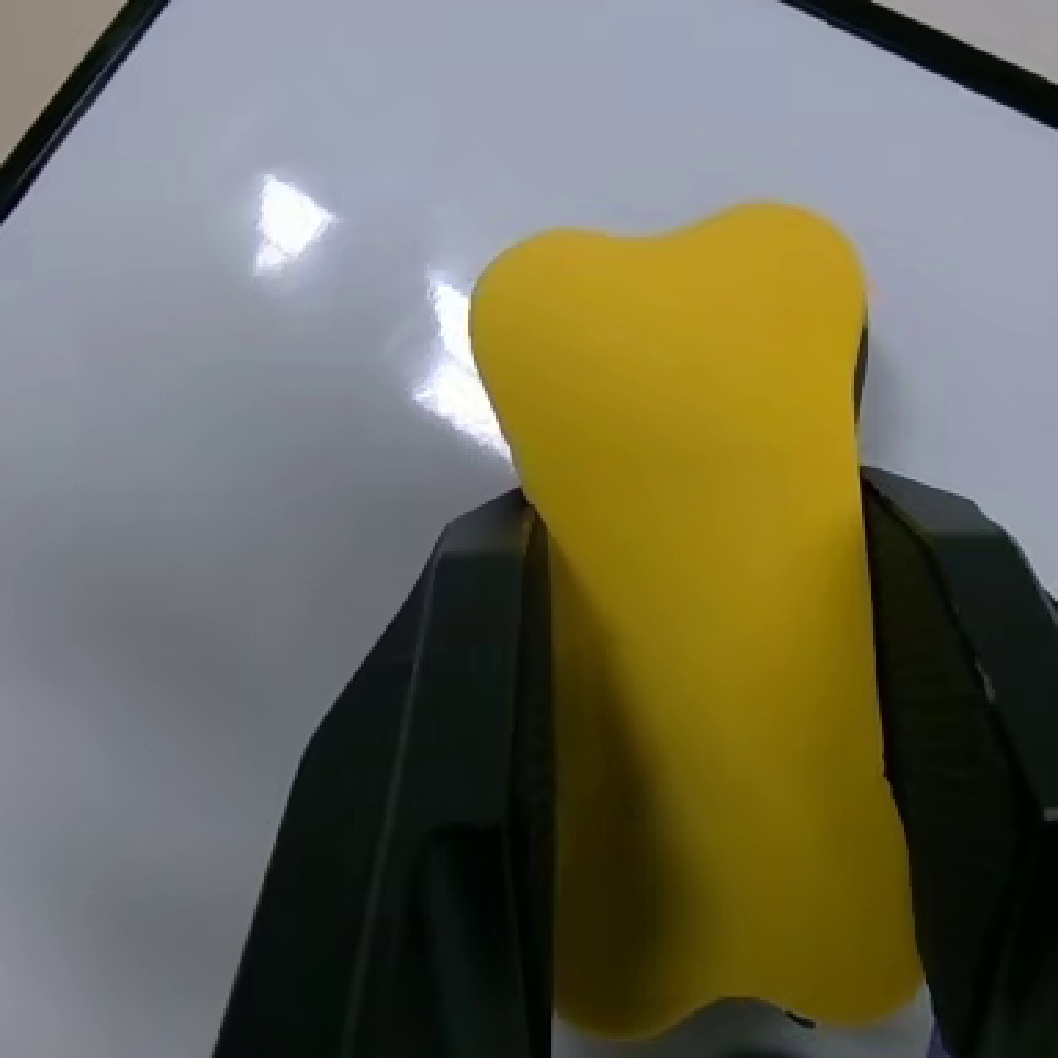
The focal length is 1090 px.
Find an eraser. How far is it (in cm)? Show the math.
Position in the image: (701, 621)
Opposite edges: (662, 236), (723, 997)
Span in pixels = √((723 - 662)² + (997 - 236)²) = 763 px
True span ≈ 6.7 cm
Distance from the camera = focal length × true span / span in pixels = 1090 × 6.7 / 763 = 9.6 cm
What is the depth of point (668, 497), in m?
0.092
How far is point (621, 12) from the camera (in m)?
0.130
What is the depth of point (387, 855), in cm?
6.1
